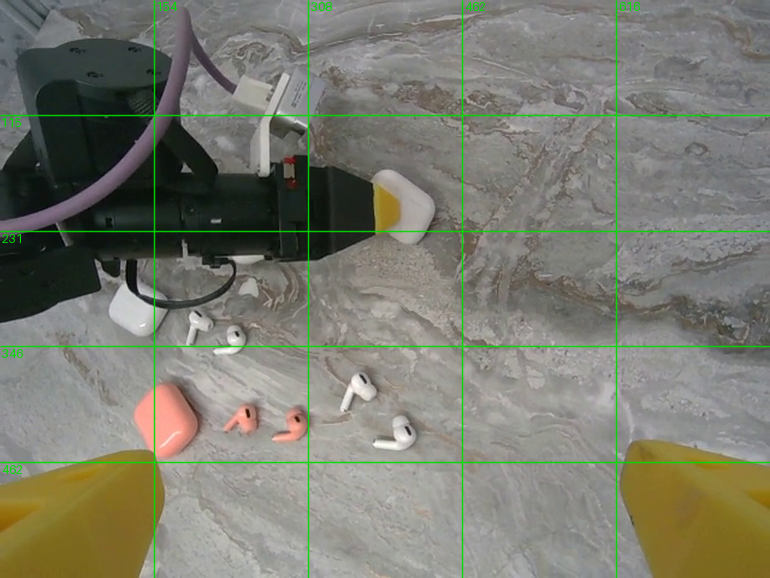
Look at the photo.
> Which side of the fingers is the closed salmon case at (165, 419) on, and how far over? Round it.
For the closed salmon case at (165, 419): 18cm left.
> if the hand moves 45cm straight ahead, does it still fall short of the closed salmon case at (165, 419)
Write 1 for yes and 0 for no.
0
